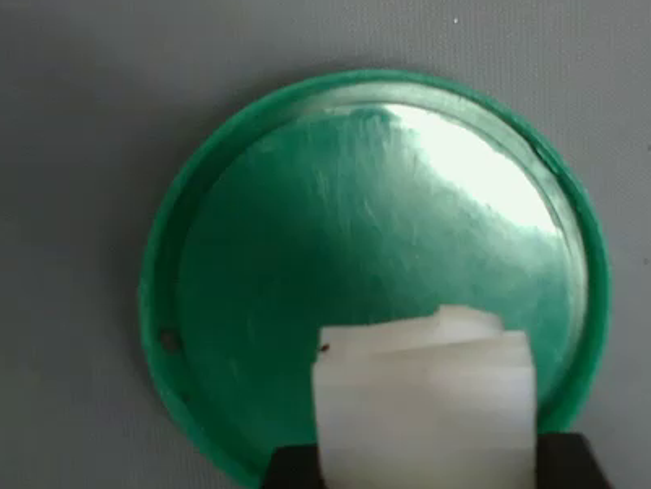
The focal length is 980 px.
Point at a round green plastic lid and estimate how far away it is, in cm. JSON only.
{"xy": [361, 197], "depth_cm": 18.5}
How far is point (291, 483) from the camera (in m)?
0.116
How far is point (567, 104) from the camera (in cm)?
18.6
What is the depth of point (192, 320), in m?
0.188
